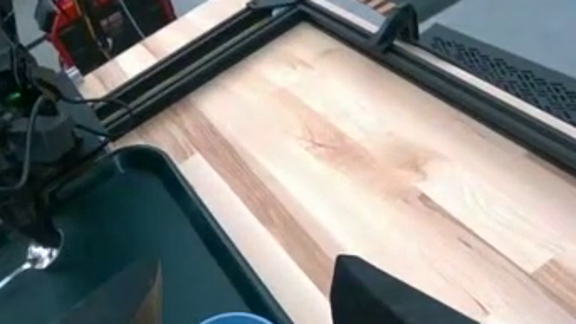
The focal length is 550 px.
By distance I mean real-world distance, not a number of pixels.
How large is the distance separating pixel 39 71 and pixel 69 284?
0.771 feet

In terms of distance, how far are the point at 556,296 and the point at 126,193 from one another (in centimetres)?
42.6

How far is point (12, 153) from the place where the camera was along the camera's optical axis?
476mm

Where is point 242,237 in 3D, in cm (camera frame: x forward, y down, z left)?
(53.5, 7.5, 4.6)

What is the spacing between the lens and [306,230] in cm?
52.4

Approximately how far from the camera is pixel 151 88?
0.73 meters

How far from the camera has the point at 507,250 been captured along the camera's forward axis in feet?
1.54

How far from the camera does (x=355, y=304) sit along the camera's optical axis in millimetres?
94

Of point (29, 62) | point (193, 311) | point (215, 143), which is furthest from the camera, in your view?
point (215, 143)

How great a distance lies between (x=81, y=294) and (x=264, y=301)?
20.0cm

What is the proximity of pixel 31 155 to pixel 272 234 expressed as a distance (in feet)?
0.80

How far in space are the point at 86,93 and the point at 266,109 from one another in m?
0.30

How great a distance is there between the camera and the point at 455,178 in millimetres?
529

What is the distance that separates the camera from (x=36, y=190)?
1.723 ft

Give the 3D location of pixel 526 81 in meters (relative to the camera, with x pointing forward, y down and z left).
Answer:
(0.986, -0.132, -0.388)

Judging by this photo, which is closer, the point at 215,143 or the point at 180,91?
the point at 215,143

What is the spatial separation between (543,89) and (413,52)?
1.374 feet

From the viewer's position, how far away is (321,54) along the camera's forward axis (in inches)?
27.78

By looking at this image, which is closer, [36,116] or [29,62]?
[36,116]

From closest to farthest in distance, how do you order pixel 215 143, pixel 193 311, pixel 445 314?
pixel 445 314
pixel 193 311
pixel 215 143

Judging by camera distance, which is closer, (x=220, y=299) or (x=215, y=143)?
(x=220, y=299)

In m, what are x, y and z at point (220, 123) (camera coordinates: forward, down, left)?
(0.663, -0.047, 0.084)

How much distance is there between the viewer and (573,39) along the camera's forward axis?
1970 millimetres
